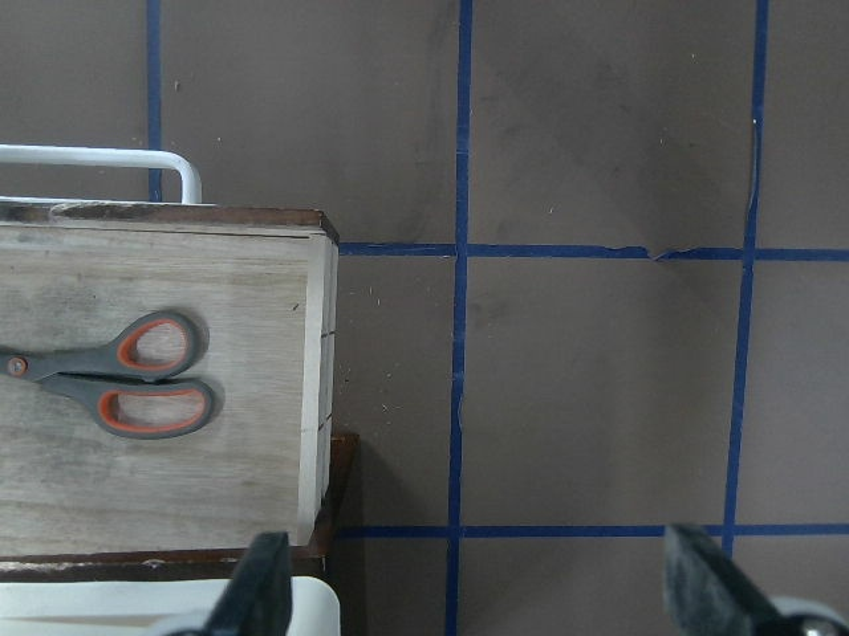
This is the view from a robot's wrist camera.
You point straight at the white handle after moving 18.7 centimetres to the left and 12.7 centimetres up.
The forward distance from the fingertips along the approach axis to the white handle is 20.5 centimetres.
